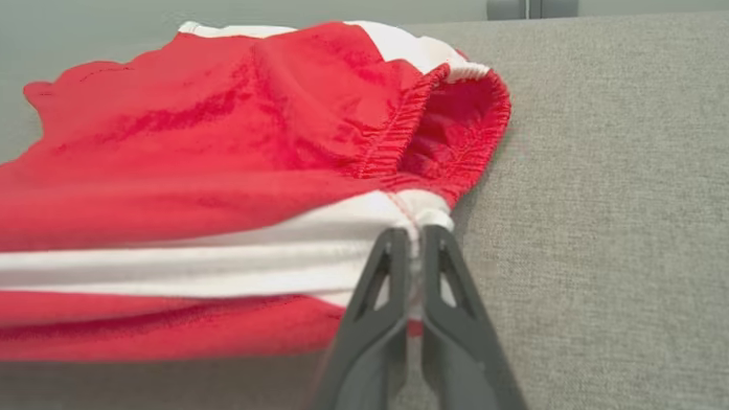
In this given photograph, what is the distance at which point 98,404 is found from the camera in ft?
0.678

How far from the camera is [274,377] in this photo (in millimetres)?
194

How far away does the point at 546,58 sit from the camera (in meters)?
0.295

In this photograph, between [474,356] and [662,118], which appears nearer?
[474,356]

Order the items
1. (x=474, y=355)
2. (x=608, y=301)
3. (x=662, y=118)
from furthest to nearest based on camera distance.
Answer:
(x=662, y=118)
(x=608, y=301)
(x=474, y=355)

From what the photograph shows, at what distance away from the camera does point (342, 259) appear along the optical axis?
0.413 ft

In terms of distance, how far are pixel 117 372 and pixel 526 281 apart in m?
0.167

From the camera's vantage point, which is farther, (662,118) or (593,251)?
(662,118)

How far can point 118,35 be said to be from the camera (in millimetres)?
828

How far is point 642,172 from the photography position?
8.50 inches

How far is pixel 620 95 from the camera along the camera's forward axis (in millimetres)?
254

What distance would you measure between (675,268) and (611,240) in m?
0.024

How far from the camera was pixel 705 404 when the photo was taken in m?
0.153

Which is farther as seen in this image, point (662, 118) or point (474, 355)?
point (662, 118)

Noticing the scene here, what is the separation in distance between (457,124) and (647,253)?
9.6 centimetres

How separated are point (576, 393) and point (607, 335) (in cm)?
2.4

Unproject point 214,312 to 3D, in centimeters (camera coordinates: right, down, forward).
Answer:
(-4.0, 2.9, 14.0)

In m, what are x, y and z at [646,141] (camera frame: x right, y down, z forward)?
(0.129, -0.029, 0.227)

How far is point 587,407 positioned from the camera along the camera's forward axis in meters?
0.161

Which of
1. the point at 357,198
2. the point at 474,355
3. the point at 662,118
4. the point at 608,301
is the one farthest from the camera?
the point at 662,118

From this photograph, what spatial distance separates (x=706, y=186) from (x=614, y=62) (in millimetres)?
103

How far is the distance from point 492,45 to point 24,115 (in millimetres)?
337

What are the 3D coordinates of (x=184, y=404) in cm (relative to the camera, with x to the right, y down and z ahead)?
(-6.7, 7.5, 19.7)
